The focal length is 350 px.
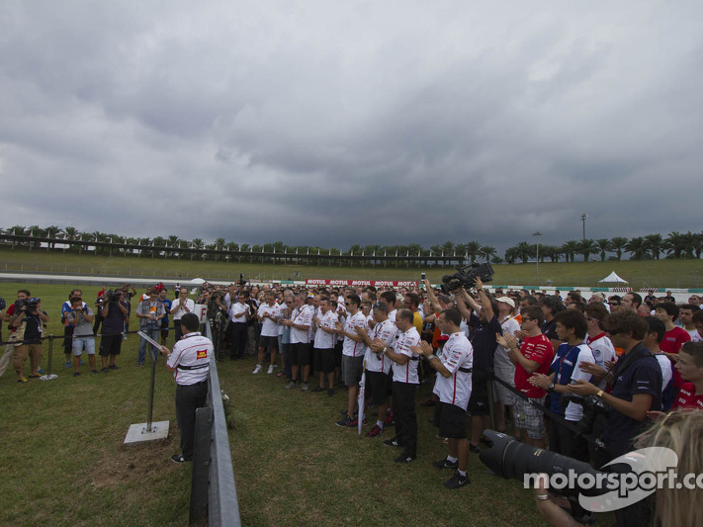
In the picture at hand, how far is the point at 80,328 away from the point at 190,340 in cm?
635

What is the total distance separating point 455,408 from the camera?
13.5 ft

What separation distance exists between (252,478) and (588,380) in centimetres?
407

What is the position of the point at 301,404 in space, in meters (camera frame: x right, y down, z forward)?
(-0.97, 2.74, 6.70)

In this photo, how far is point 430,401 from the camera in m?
6.94

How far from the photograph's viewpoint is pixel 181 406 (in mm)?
4476

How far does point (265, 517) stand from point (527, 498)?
290cm

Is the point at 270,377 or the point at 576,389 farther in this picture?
the point at 270,377

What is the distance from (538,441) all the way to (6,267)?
68.7m

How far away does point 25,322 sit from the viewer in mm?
7878

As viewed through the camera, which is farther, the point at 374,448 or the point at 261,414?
the point at 261,414

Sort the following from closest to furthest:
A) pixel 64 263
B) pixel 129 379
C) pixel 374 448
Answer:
pixel 374 448
pixel 129 379
pixel 64 263

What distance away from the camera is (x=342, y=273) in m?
62.6

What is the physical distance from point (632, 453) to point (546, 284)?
1910 inches

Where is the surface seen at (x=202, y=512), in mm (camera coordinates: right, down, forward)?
(-1497, 2511, 3513)

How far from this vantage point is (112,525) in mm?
3510

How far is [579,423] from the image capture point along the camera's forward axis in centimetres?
292

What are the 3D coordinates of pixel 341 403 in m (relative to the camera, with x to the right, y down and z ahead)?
(-0.19, 2.77, 6.79)

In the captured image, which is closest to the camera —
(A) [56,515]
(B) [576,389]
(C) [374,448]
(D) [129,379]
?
(B) [576,389]

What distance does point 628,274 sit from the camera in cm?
5281

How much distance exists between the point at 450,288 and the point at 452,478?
2.35m

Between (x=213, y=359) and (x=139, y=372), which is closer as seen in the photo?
(x=213, y=359)

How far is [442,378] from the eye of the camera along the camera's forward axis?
4.33 meters
